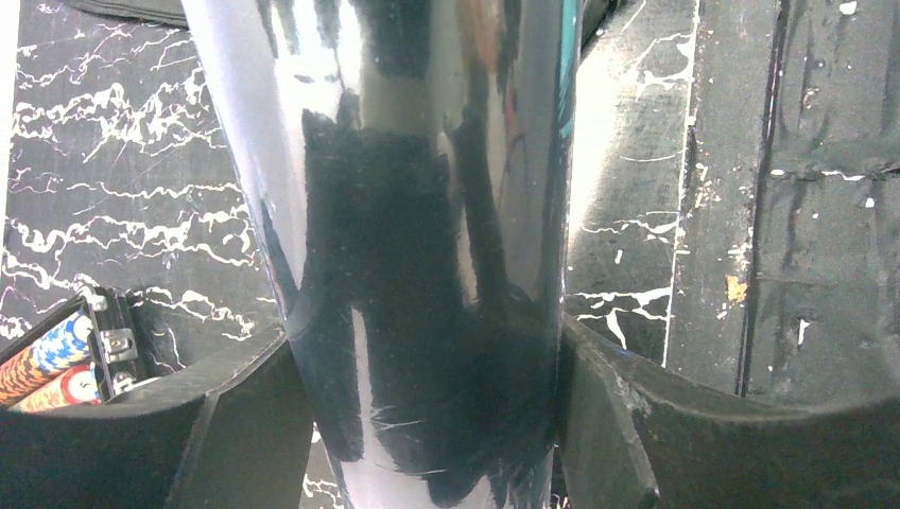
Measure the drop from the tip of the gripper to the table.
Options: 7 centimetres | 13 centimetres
13 centimetres
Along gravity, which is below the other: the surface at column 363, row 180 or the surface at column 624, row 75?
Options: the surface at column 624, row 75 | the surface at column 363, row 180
the surface at column 624, row 75
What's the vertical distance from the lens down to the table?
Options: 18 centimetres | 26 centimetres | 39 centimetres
26 centimetres
